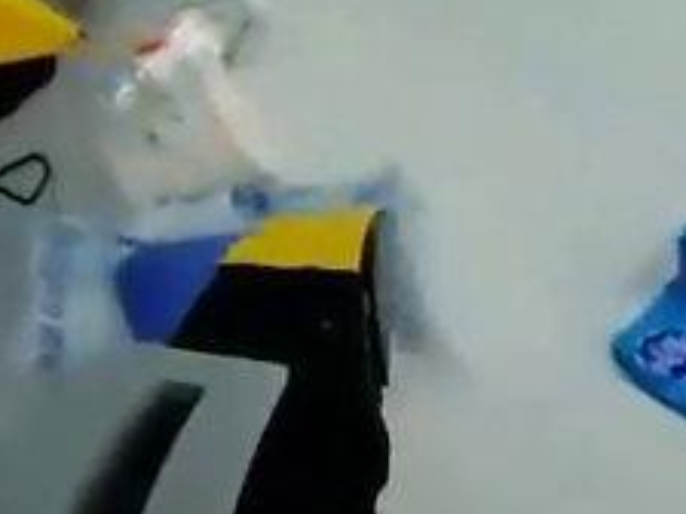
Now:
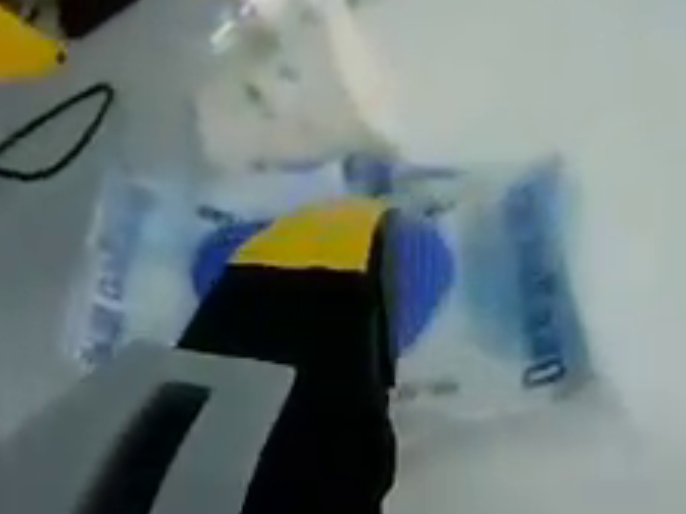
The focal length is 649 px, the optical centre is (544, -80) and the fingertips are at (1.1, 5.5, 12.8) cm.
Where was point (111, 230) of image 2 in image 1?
[47, 261]
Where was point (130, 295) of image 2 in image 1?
[68, 313]
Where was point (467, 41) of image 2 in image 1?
[329, 87]
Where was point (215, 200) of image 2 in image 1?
[132, 230]
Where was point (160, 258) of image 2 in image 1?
[90, 282]
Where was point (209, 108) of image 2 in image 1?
[118, 155]
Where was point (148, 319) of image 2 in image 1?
[84, 334]
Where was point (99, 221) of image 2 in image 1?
[36, 254]
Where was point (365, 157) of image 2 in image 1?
[249, 185]
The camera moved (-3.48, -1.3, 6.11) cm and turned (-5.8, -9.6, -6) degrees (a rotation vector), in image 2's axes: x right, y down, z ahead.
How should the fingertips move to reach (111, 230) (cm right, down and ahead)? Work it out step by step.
In image 1: (47, 261)
Lens distortion: too large to triangulate
Depth by eye ≈ 21.0 cm
Right of the camera ≈ -18.7 cm
Down from the camera ≈ 13.5 cm
Offset = (right, down, depth) - fingertips = (-18.7, 13.5, 21.0) - (1.1, 5.5, 12.8) = (-19.8, 8.0, 8.2) cm
Between the fingers? no
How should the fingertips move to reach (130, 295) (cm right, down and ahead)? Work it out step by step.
In image 1: (68, 313)
Lens distortion: too large to triangulate
Depth by eye ≈ 19.3 cm
Right of the camera ≈ -17.1 cm
Down from the camera ≈ 15.5 cm
Offset = (right, down, depth) - fingertips = (-17.1, 15.5, 19.3) - (1.1, 5.5, 12.8) = (-18.2, 10.0, 6.5) cm
Between the fingers? no
